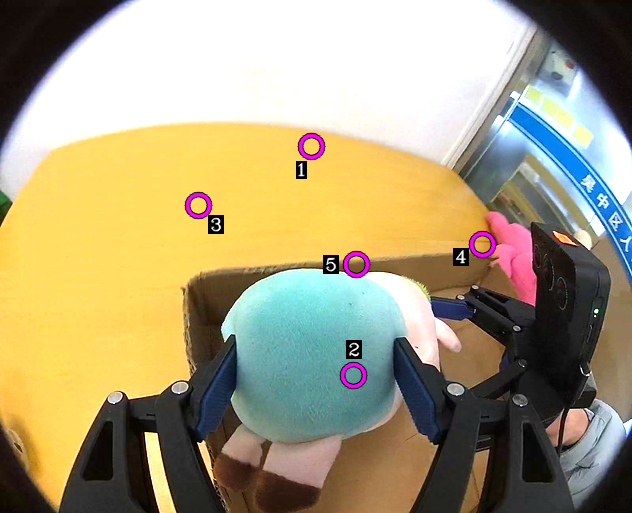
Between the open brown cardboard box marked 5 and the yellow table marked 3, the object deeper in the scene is the yellow table.
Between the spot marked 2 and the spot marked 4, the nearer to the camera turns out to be the spot marked 2.
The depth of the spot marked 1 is 0.489 m.
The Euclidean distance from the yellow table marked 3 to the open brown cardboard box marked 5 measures 0.223 m.
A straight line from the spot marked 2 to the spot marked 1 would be 0.511 m long.
